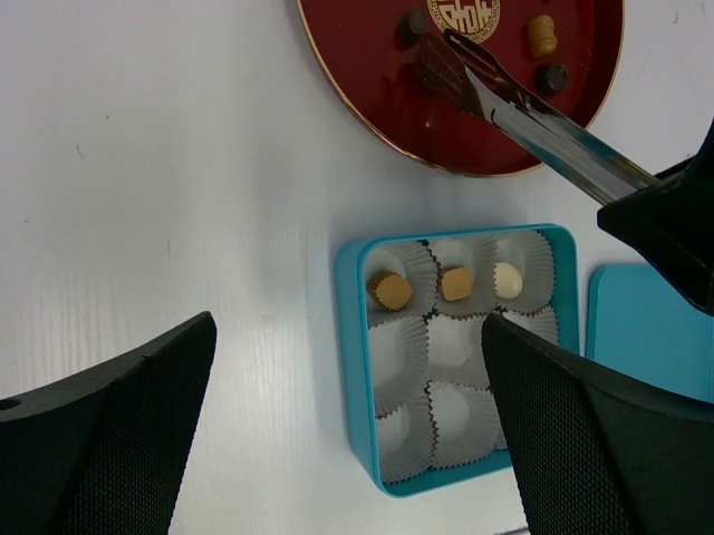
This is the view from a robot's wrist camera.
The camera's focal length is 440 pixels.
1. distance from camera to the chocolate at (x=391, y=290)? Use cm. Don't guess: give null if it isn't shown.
33.2 cm
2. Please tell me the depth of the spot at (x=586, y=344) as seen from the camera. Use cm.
42.3 cm
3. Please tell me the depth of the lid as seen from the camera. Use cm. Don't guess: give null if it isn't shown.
44.5 cm
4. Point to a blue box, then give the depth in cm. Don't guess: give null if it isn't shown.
(x=355, y=368), 31.4 cm
